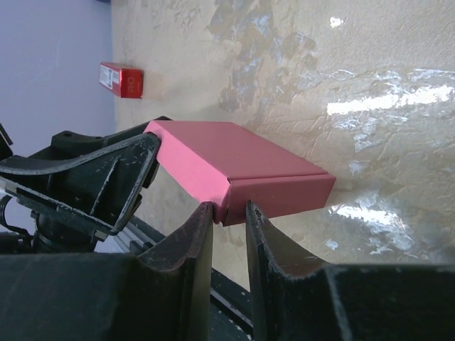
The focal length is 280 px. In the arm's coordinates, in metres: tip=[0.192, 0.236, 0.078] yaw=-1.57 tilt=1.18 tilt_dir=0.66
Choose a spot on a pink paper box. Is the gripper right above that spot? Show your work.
Pink paper box: pixel (226, 166)
Where the gripper would land: (230, 208)
Error right in the image ≈ -0.005 m
Error up in the image ≈ 0.022 m
Image right, in the arm's axes = (cos(yaw), sin(yaw)) = (cos(-1.57), sin(-1.57)) = (0.001, -1.000)
Image up, in the arm's axes = (-sin(yaw), cos(yaw)) = (1.000, 0.001)
Move = error right × image right + error up × image up = -0.005 × (0.001, -1.000) + 0.022 × (1.000, 0.001) = (0.022, 0.005) m
Target = tip + move = (0.192, 0.236) + (0.022, 0.005) = (0.214, 0.241) m
Distance to move = √(0.022² + 0.005²) = 0.023 m
Lined up (within 0.02 m)? 0.023 ≥ 0.02, so no
